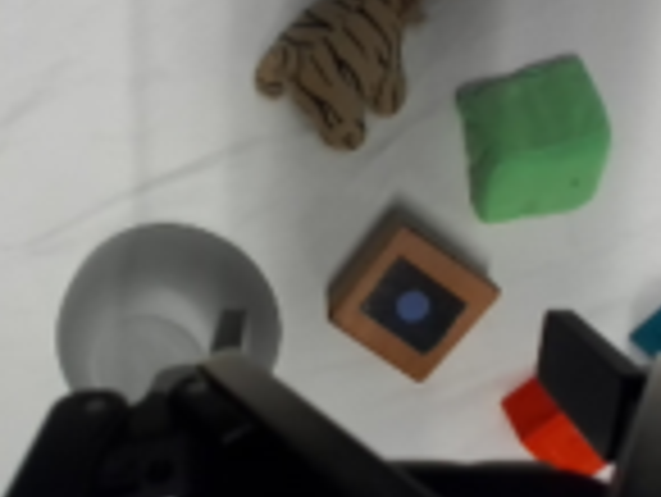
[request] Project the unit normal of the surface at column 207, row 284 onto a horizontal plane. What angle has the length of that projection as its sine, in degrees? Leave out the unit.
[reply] 35
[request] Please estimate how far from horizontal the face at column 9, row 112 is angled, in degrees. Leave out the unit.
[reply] 0
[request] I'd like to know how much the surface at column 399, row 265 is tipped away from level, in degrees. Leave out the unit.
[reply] 1
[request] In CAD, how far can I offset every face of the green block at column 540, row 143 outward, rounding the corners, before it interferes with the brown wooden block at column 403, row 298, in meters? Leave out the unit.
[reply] 0.033
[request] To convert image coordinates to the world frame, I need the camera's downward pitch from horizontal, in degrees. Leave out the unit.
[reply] 74
